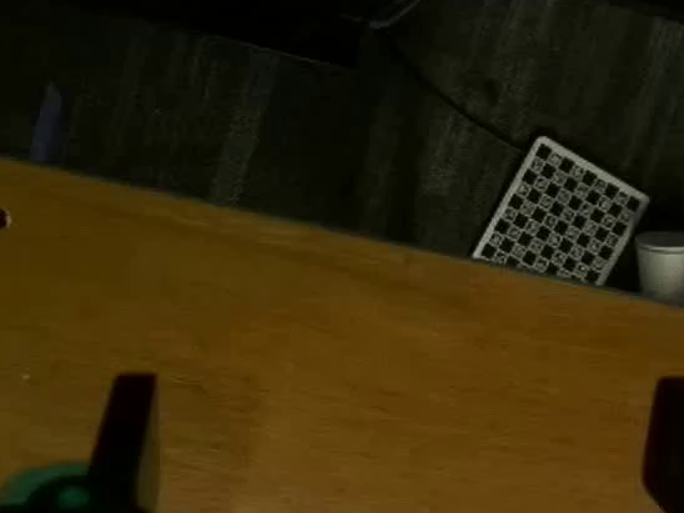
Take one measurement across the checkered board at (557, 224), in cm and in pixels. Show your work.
True size ≈ 20.6 cm
Edges: (505, 194), (617, 258)
Size in pixels = √((617 - 505)² + (258 - 194)²) = 129 px
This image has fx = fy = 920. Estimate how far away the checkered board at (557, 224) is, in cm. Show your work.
Depth = focal length · true size / size in pixels = 920 · 20.6 / 129 = 146.9 cm
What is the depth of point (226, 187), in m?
1.360
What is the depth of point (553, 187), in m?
1.398
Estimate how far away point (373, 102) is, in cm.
136.2
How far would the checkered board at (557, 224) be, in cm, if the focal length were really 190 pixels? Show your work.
Depth = focal length · true size / size in pixels = 190 · 20.6 / 129 = 30.3 cm
